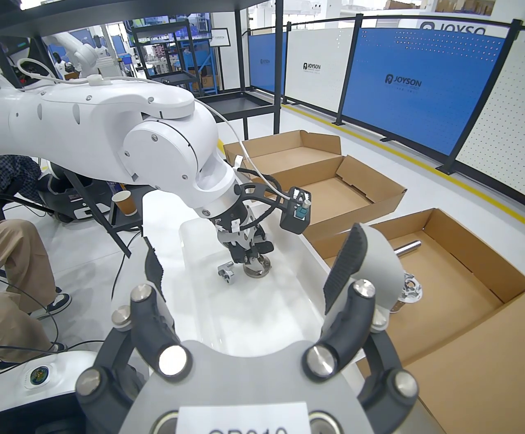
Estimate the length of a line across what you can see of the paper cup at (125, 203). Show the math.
True size ≈ 11.4 cm
Edge pixels: (119, 192), (131, 215)
Apparent size = √((131 - 119)² + (215 - 192)²) = 26 px
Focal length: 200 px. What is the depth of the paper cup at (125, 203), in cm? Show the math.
Depth = focal length × true size / apparent size = 200 × 11.4 / 26 = 87.7 cm
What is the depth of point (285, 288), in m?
0.347
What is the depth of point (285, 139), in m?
0.720
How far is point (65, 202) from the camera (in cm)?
120.3
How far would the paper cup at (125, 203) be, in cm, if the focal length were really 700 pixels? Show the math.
Depth = focal length × true size / apparent size = 700 × 11.4 / 26 = 306.9 cm
